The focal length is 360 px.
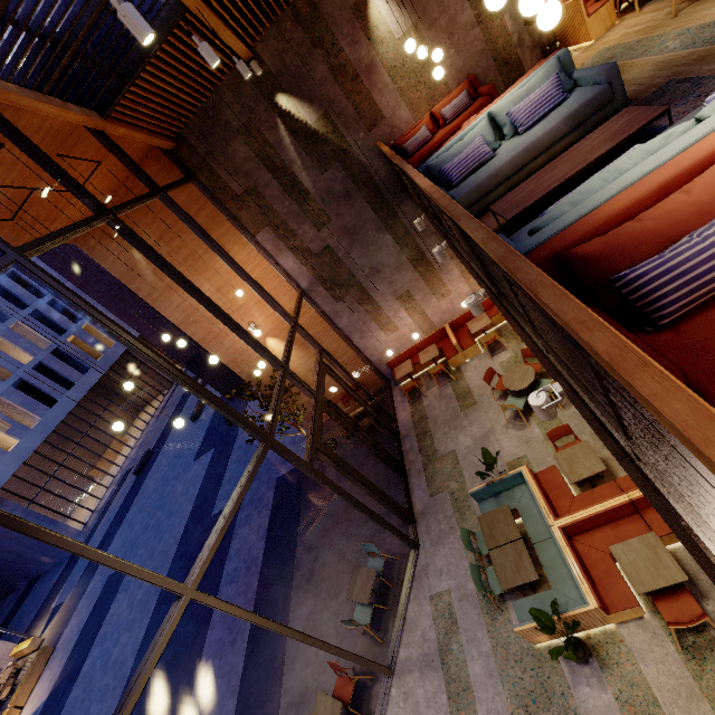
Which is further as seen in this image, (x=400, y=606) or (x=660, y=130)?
(x=400, y=606)

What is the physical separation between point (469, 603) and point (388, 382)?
735 centimetres

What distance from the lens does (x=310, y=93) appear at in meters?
8.17

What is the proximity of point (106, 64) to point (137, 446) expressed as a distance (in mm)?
31521

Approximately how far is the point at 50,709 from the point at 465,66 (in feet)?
82.8

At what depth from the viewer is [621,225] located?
6.57 feet

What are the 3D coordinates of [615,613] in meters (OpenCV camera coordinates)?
(3.67, 3.66, 5.10)

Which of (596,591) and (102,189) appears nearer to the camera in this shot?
(596,591)

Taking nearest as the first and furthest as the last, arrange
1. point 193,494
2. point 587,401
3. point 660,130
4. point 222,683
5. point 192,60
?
point 587,401 < point 660,130 < point 192,60 < point 222,683 < point 193,494

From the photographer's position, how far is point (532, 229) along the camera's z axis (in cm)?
235

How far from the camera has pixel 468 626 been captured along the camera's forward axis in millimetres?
6477

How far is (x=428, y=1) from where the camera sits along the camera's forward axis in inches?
291

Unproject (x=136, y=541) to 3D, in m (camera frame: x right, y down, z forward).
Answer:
(-11.61, 9.67, 18.81)

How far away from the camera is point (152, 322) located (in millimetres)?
20453

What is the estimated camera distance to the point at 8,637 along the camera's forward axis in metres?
21.4

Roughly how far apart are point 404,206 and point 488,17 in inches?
159

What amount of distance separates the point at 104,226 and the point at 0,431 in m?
6.39

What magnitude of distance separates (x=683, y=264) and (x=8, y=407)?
3418 centimetres

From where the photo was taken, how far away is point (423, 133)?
814cm

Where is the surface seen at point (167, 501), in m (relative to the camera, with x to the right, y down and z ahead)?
(-10.52, 7.93, 19.75)

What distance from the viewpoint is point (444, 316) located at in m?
11.6

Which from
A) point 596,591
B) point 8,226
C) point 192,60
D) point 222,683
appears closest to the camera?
point 596,591

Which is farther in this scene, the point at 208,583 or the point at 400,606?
the point at 208,583
